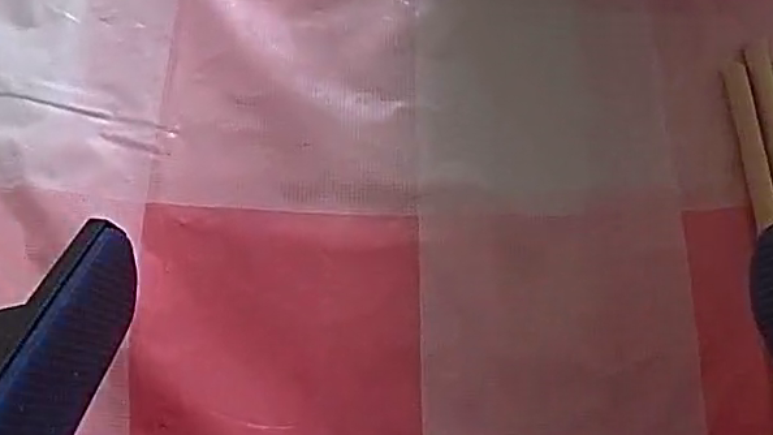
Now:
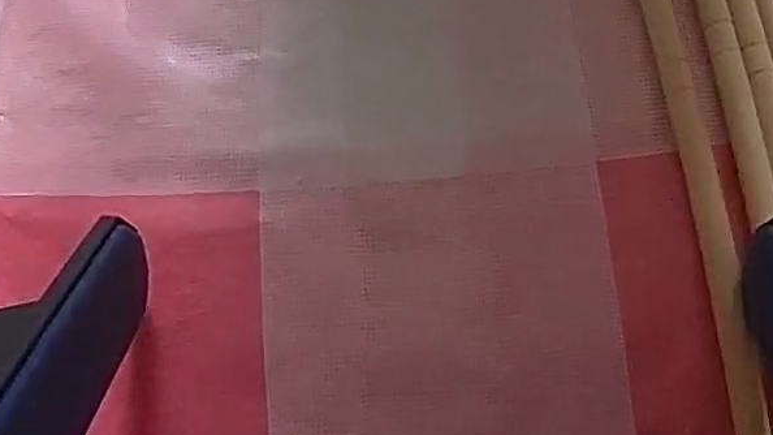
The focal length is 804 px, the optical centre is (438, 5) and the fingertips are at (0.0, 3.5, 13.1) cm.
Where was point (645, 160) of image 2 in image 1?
[718, 213]
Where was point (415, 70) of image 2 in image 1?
[543, 128]
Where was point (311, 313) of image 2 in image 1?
[458, 319]
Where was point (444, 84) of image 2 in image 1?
[565, 141]
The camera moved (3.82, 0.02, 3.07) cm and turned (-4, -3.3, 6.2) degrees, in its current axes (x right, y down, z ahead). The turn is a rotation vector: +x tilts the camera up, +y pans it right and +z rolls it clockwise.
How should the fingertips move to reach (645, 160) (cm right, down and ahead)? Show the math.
Same point in image 1: (718, 213)
Lens distortion: too large to triangulate
Depth ≈ 12.8 cm
Right of the camera ≈ 3.4 cm
Down from the camera ≈ 2.6 cm
From the fingertips = (right, down, depth) - fingertips = (3.4, 2.6, 12.8) - (0.0, 3.5, 13.1) = (3.4, -0.9, -0.3) cm
Is that point where the fingertips would close? maybe
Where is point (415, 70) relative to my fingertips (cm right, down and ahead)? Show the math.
Same point in image 1: (543, 128)
Lens distortion: small
Corrected for the turn = (543, 128) rotated by (4, 3.3, -6.2) degrees = (599, 58)
Shift in x = 599 - 415 = 184 px
Pixels from centre = 599 - 438 = 161 px
Depth = (focal length · move right - pixels from centre · move ahead) / shift = (804 · 3.82 - 161 · 3.07) / 184 = (3071.28 - 494.27) / 184 = 2577.01 / 184 = 14.0 cm
Right of the camera = (x - centre x) · depth / focal length = (415 - 438) · 14.0 / 804 = -0.4 cm
Down from the camera = (y - centre y) · depth / focal length = (70 - 5) · 14.0 / 804 = 1.1 cm
From the fingertips = (right, down, depth) - fingertips = (-0.4, 1.1, 14.0) - (0.0, 3.5, 13.1) = (-0.4, -2.4, 0.9) cm
Is that point where the fingertips would close? no
